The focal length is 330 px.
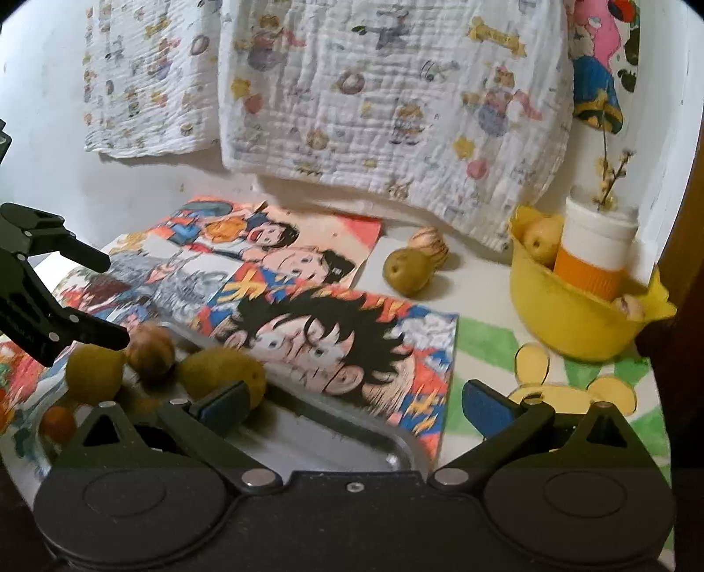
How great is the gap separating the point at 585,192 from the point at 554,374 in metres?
0.18

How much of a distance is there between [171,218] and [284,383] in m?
0.41

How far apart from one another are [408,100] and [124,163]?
2.115 ft

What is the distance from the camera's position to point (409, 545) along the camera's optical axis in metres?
0.04

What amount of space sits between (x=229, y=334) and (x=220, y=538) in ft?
0.96

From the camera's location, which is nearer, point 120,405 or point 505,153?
point 120,405

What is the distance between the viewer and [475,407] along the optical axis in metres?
0.11

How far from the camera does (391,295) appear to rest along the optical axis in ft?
1.24

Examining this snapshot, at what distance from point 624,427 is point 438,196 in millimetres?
376

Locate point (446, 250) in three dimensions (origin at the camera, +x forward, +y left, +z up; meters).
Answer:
(0.406, -0.115, 0.068)

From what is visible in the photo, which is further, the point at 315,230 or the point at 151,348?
the point at 315,230

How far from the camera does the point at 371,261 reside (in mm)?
435

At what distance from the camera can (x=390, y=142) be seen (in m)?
0.38

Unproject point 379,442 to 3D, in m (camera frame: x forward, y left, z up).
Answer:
(0.219, -0.016, -0.099)

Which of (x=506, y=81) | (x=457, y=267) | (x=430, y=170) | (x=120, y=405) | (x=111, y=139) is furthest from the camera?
(x=111, y=139)

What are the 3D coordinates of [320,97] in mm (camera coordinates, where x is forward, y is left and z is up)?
(369, 47, 270)

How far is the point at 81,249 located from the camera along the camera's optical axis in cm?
20.9

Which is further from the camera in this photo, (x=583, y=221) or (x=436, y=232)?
(x=436, y=232)

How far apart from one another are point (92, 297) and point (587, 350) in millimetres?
574

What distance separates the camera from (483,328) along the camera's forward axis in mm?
338

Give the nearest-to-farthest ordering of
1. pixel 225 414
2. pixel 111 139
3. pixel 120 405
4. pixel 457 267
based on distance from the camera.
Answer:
pixel 225 414, pixel 120 405, pixel 457 267, pixel 111 139

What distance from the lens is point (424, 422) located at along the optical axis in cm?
23.9

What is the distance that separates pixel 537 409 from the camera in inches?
3.19
